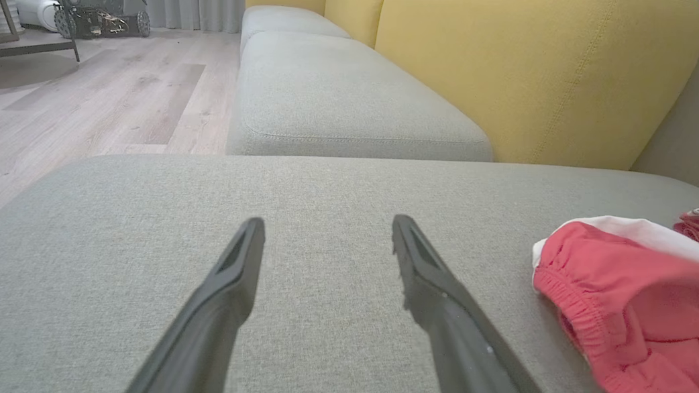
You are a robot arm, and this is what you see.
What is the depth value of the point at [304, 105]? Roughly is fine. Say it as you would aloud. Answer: Sixty-seven centimetres.
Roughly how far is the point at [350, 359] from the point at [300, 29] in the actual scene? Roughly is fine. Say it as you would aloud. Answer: One hundred seventy-one centimetres.
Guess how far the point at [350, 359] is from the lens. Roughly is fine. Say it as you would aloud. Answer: Twenty-two centimetres.
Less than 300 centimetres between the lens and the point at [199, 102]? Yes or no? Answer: Yes.
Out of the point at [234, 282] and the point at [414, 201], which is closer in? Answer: The point at [234, 282].
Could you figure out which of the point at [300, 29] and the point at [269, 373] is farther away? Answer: The point at [300, 29].
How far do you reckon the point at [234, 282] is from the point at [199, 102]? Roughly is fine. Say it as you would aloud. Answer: One hundred seventy-two centimetres.
